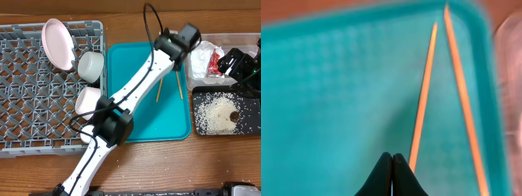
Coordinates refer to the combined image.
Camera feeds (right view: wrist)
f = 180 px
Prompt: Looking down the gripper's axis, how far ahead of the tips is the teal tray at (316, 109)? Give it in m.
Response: I'd say 0.109m.

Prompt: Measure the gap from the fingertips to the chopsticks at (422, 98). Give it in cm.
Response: About 10.6cm from the chopsticks at (422, 98).

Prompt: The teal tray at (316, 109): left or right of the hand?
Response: From what I can see, left.

